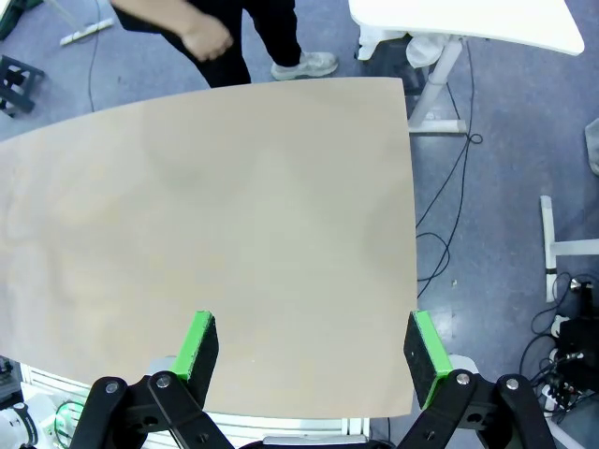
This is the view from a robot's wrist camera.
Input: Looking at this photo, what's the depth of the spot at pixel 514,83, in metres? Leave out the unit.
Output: 1.389
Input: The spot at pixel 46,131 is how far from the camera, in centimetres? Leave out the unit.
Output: 64.4
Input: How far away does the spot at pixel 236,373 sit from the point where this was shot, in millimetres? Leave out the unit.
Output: 551
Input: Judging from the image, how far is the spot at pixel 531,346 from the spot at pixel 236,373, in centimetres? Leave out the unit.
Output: 145.6
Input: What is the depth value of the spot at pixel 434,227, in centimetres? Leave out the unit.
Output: 139.6
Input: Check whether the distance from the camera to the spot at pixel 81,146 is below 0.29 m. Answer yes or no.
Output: No
